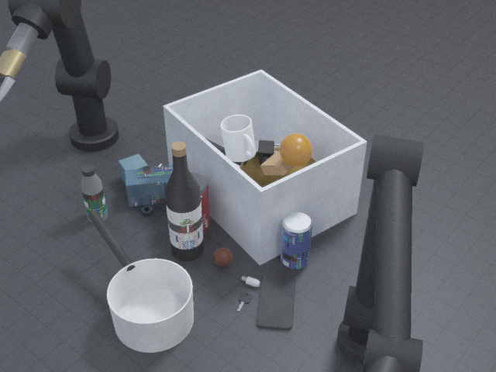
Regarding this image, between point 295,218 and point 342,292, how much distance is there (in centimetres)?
19.1

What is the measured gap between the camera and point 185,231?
4.649 feet

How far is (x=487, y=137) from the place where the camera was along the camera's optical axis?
1851 mm

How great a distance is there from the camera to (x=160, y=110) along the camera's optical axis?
1.959m

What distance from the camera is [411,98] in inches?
79.10

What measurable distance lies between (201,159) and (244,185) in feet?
0.574

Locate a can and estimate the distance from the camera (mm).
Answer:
(296, 240), 1397 mm

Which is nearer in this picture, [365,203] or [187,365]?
[187,365]

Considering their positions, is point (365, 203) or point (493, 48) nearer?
point (365, 203)

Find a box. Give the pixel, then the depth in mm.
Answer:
[147, 185], 1589 mm

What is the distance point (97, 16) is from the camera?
2.454 metres

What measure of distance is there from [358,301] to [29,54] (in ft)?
5.096

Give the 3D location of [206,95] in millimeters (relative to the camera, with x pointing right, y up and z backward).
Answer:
(-105, 228, -1631)

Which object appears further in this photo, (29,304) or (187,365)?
(29,304)

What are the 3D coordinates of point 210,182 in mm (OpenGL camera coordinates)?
(-89, 8, -1520)

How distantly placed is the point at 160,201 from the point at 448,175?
0.762 meters

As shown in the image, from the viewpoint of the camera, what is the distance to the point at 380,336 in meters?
1.011

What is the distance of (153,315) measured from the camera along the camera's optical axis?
135.6 centimetres

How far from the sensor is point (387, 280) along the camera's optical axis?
1.027 metres
